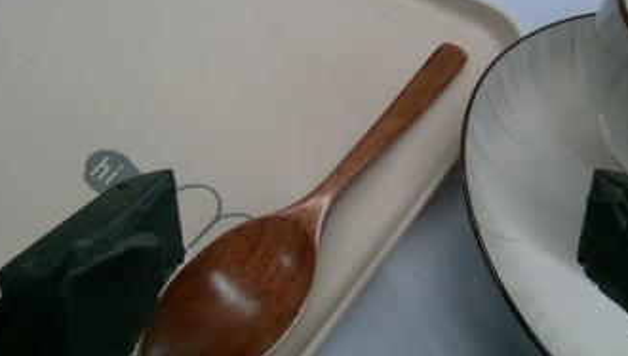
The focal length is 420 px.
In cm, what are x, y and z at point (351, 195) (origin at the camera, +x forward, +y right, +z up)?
(17.2, 1.6, -0.7)

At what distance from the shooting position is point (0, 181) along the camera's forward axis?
7.42 inches

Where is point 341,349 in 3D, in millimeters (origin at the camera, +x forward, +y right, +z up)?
(145, 10, -59)

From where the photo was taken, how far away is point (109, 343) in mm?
69

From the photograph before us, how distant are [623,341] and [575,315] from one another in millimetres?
16

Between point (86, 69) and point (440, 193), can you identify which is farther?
point (86, 69)

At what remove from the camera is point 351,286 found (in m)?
0.152

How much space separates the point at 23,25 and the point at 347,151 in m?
0.201

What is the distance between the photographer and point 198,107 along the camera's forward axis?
7.89 inches

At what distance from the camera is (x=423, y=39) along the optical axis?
0.697 ft

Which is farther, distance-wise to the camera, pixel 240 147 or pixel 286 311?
pixel 240 147

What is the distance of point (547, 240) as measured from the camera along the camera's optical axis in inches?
5.85

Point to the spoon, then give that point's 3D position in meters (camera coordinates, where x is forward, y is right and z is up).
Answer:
[255,282], at (0.139, -0.019, -0.034)

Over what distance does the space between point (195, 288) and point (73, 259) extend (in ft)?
0.253

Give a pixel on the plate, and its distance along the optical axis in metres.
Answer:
(520,160), 0.164 metres

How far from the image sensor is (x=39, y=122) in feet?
0.668

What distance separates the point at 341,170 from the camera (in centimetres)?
16.7

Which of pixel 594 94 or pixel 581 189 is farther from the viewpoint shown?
pixel 581 189

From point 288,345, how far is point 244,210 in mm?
55
